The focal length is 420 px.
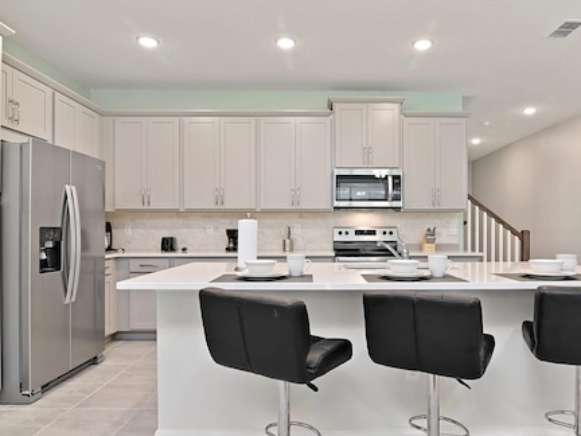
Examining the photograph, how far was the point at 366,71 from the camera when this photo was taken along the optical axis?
420cm

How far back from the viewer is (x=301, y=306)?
1.46 metres

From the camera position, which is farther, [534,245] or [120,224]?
[534,245]

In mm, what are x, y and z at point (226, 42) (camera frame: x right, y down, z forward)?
(-519, -1458, 3630)

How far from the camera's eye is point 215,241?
501 cm

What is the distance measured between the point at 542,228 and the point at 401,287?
19.4 feet

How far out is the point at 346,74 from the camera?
4.29 meters

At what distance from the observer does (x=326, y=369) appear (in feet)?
5.23

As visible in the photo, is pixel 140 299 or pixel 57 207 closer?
pixel 57 207

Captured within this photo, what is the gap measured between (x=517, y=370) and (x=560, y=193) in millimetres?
4929

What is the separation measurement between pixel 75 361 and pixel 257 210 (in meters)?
2.22

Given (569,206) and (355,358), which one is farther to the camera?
(569,206)

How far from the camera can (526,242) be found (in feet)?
16.4

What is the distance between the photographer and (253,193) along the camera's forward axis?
4702 mm

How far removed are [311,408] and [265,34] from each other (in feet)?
9.18

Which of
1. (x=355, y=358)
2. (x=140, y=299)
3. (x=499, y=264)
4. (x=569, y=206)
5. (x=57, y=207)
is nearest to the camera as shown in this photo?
(x=355, y=358)

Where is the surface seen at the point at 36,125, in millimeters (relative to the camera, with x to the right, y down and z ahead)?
(-2115, -766, 3768)

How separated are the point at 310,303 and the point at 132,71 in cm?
336

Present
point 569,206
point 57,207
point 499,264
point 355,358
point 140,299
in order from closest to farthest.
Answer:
point 355,358 < point 499,264 < point 57,207 < point 140,299 < point 569,206

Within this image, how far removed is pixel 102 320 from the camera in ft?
12.5

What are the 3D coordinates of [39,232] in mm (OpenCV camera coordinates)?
(-1703, 103, 3034)

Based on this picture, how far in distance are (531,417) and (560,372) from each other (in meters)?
0.29

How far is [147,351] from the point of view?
4077 millimetres
